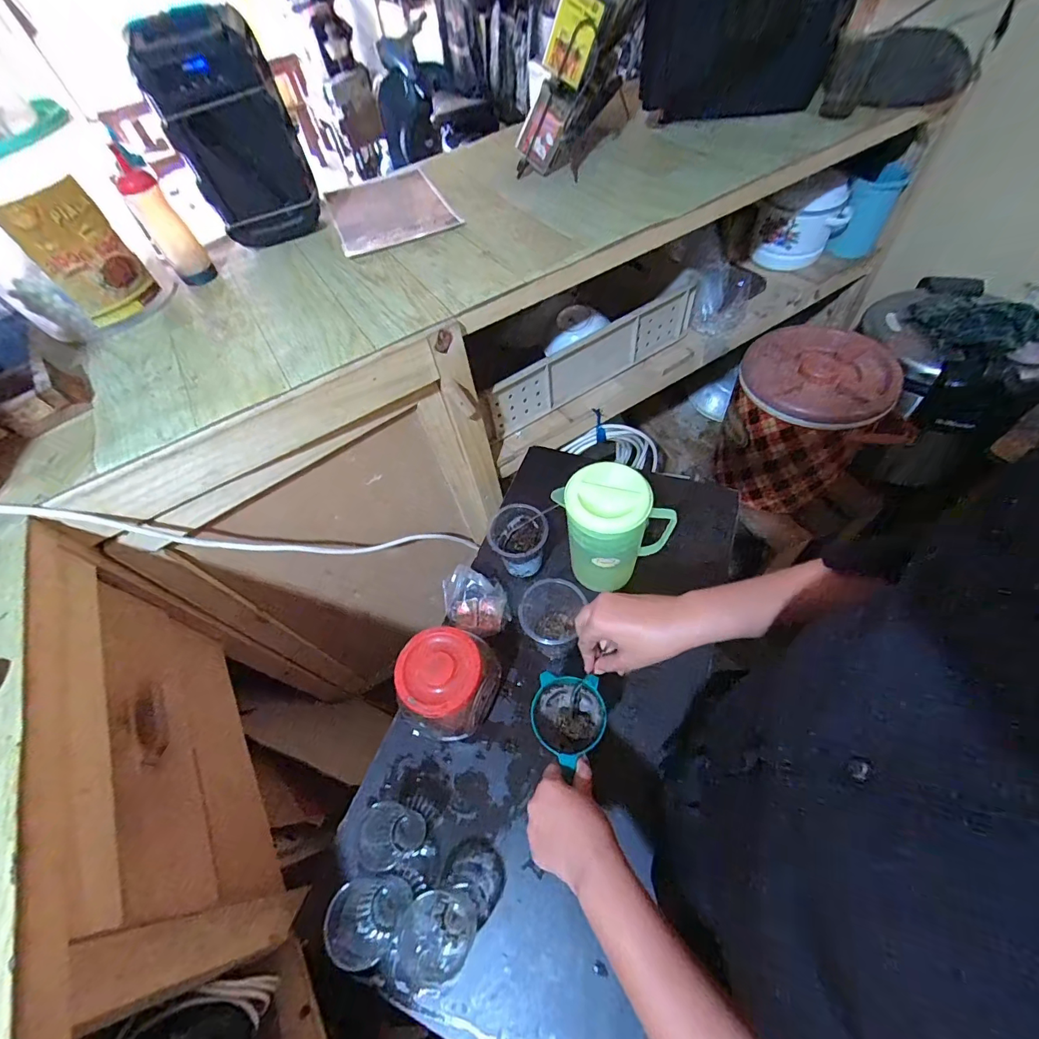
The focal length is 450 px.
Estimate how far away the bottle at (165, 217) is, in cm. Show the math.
Endpoints: (109, 144), (207, 283)
Physical size ≈ 27.9 cm
Apparent size = √((207 - 109)² + (283 - 144)²) = 170 px
Depth = focal length · physical size / apparent size = 450 · 27.9 / 170 = 73.9 cm
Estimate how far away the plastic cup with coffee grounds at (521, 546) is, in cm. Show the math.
Endpoints: (517, 503), (517, 578)
Physical size ≈ 11.4 cm
Apparent size = 578 - 503 = 75 px
Depth = focal length · physical size / apparent size = 450 · 11.4 / 75 = 68.4 cm
